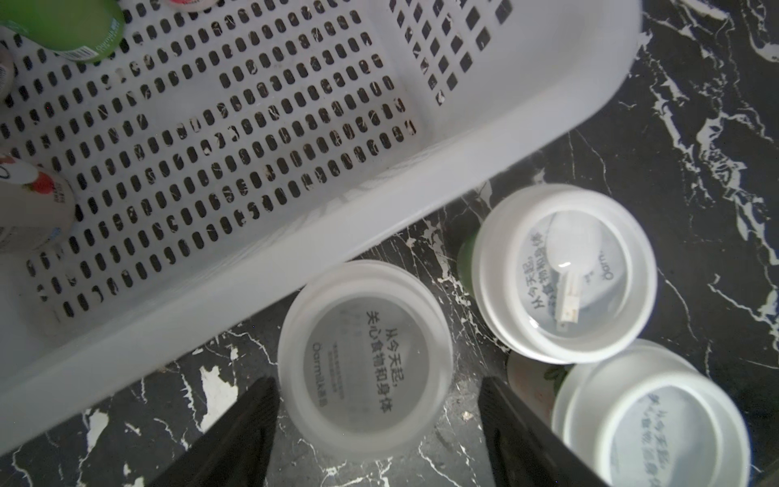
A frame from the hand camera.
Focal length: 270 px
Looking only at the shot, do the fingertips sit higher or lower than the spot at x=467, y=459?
The fingertips are higher in the shot.
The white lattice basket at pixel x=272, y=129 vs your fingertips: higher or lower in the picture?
The white lattice basket at pixel x=272, y=129 is higher in the picture.
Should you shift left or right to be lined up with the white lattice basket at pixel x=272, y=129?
Easy: left.
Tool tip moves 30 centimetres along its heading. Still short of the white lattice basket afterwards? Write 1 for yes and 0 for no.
0
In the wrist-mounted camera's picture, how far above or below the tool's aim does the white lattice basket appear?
Estimate: 6.7 centimetres up.
